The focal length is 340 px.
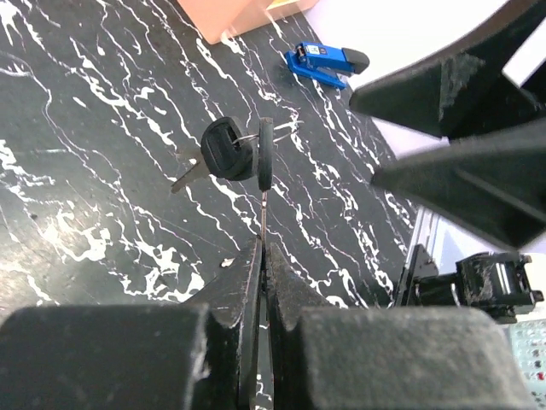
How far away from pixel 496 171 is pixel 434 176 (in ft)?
0.08

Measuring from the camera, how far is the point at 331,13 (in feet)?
1.97

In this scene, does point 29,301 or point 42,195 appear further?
point 42,195

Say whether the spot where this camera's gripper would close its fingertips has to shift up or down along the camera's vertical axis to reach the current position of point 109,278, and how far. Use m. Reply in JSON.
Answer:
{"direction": "down", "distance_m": 0.031}

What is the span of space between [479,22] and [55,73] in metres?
0.59

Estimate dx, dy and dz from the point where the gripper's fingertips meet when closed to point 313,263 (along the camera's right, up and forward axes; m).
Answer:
(0.055, -0.045, 0.234)

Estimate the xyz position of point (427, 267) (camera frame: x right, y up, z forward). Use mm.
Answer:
(274, -103, 565)

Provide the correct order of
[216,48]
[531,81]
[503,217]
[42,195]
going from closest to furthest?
1. [503,217]
2. [531,81]
3. [42,195]
4. [216,48]

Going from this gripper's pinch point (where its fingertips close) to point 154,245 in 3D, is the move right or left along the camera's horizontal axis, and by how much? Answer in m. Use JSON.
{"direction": "left", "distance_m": 0.086}

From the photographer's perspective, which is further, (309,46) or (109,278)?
(309,46)

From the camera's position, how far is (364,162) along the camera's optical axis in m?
0.55

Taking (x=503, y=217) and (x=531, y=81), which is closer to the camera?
(x=503, y=217)

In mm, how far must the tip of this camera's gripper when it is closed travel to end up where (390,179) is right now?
66

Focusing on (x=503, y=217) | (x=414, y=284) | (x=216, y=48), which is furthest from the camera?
(x=414, y=284)

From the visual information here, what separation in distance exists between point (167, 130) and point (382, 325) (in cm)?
30.5

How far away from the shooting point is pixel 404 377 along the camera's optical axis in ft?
0.10

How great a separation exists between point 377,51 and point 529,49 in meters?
0.23

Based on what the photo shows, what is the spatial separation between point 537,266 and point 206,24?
1.606 ft

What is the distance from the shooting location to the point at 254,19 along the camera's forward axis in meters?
0.41

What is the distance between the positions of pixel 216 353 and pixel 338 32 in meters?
0.68

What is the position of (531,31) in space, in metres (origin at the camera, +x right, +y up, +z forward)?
(0.143, 0.095, 0.179)

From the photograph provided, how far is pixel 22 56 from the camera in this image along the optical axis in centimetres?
24.2

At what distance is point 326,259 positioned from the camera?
40.1 cm

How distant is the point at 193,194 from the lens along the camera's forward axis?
11.94 inches

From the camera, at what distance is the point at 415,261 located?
1.787 ft

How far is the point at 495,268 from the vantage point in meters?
0.42

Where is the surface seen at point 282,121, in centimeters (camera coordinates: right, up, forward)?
(2.1, 11.0, 43.2)
